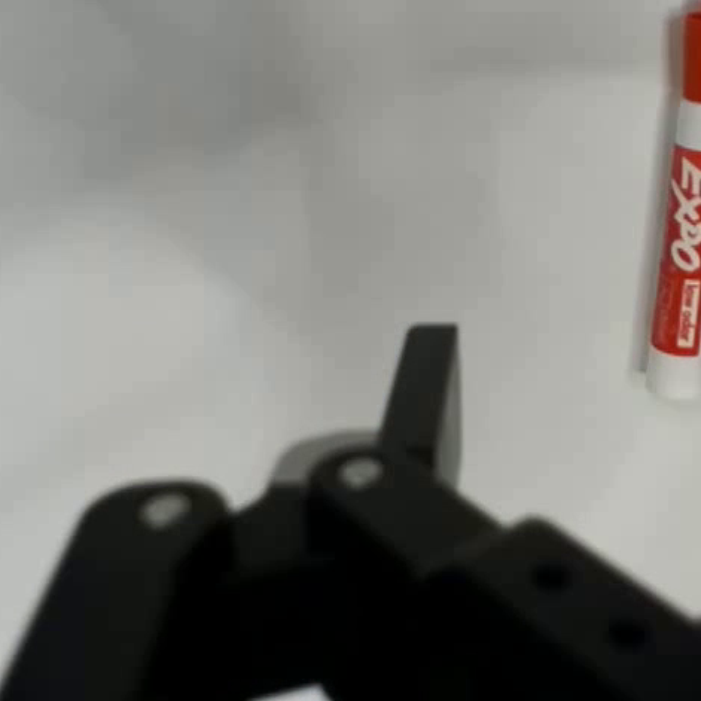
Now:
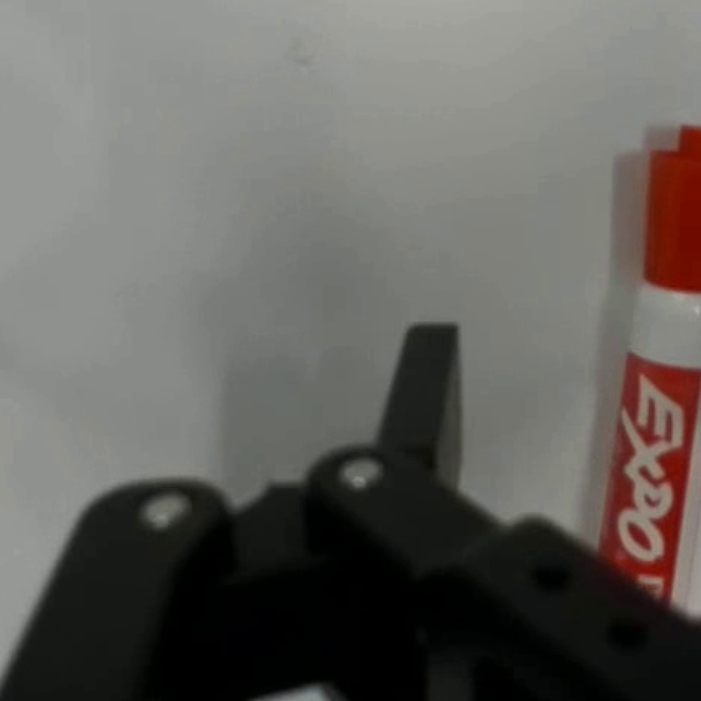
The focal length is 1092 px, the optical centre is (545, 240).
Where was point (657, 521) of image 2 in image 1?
[695, 246]
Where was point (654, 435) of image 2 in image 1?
[692, 194]
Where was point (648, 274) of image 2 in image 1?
[684, 93]
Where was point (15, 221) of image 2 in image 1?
[295, 79]
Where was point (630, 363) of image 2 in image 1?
[675, 150]
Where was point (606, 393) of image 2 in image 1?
[661, 168]
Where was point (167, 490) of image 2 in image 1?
on the gripper
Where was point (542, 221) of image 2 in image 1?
[616, 61]
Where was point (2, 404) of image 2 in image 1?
[293, 191]
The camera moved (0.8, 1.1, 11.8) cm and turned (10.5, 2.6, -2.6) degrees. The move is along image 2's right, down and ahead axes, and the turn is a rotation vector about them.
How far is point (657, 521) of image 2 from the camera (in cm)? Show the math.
Match in image 1: (695, 246)
Lens distortion: small
Corrected for the turn = (695, 246) rotated by (-10.5, -2.6, 2.6) degrees = (642, 454)
Disparity in y = 454 - 521 = -67 px
Pixels from centre = 454 - 240 = 214 px
Depth = (focal length * move down - pixels from centre * move ahead) / disparity = (1092 * 1.1 - 214 * 11.8) / (-67) = (1201.2 - 2525.2) / (-67) = -1324 / (-67) = 19.8 cm
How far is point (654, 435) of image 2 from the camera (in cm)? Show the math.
Match in image 1: (692, 194)
Lens distortion: small
Corrected for the turn = (692, 194) rotated by (-10.5, -2.6, 2.6) degrees = (640, 401)
Disparity in y = 401 - 435 = -34 px
Pixels from centre = 401 - 240 = 161 px
Depth = (focal length * move down - pixels from centre * move ahead) / disparity = (1092 * 1.1 - 161 * 11.8) / (-34) = (1201.2 - 1899.8) / (-34) = -698.6 / (-34) = 20.5 cm
